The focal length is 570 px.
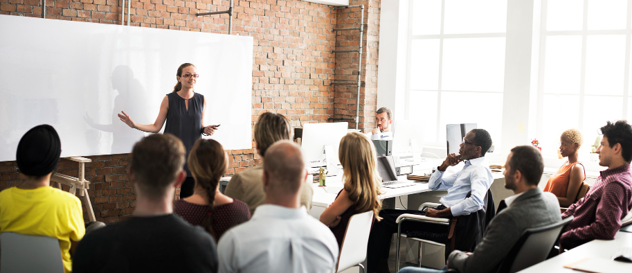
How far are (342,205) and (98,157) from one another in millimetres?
3270

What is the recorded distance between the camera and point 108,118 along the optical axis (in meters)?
5.40

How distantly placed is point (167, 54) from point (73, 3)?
99cm

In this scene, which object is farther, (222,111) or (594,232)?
(222,111)

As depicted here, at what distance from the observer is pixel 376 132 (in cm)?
684

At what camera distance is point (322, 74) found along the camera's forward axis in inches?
323

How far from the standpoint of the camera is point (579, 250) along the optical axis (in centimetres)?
287

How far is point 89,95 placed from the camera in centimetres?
523

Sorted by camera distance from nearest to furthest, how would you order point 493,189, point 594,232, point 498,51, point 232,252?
point 232,252 → point 594,232 → point 493,189 → point 498,51

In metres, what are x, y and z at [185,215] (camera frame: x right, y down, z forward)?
(-0.53, 0.32, 2.33)

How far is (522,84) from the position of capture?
7152mm

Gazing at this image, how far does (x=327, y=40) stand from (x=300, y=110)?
113 centimetres

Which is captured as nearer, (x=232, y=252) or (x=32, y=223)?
(x=232, y=252)

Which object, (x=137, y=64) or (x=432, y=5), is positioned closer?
(x=137, y=64)

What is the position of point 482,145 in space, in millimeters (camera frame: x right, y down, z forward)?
(1188, 66, 4097)

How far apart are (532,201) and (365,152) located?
106cm

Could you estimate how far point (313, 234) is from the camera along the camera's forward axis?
1851mm

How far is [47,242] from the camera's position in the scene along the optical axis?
2.35 m

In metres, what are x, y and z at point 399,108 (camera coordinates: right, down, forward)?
(1.22, -0.41, 8.43)

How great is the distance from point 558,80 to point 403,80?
2161mm

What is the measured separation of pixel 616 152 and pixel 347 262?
164cm

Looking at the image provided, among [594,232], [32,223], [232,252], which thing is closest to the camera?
[232,252]

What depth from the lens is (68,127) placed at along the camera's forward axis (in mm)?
5124
